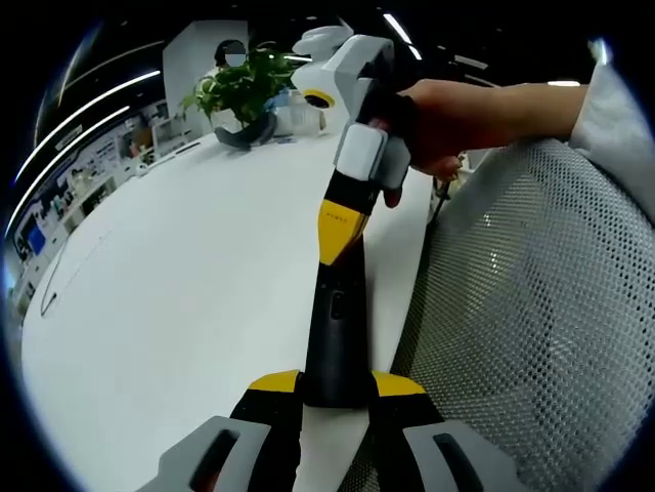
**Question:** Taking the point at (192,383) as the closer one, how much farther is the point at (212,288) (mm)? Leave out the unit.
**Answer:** 60

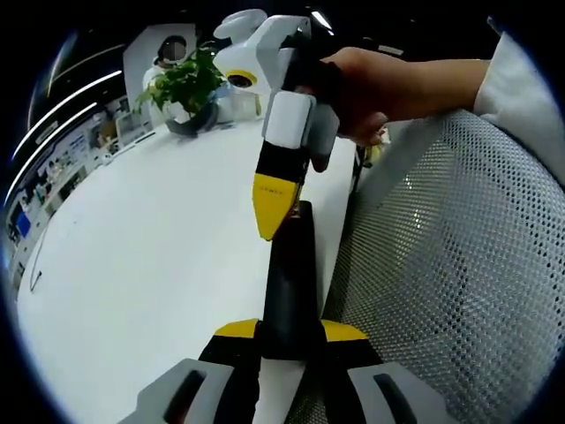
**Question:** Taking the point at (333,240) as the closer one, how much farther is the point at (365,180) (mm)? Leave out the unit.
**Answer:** 27

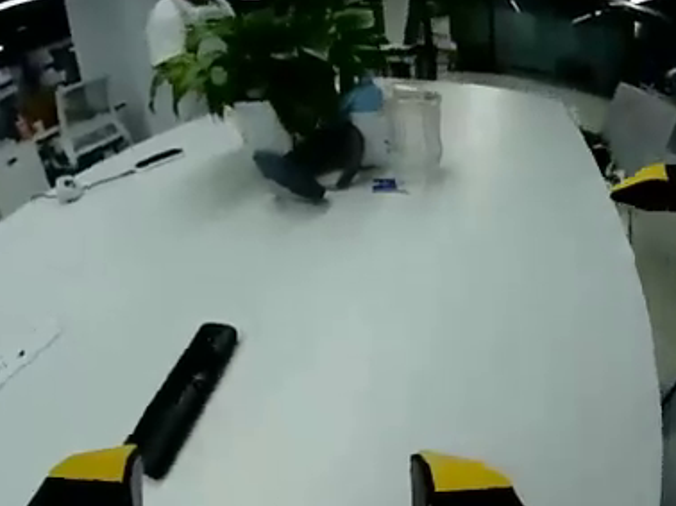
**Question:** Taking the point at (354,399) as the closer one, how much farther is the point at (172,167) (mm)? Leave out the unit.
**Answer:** 470

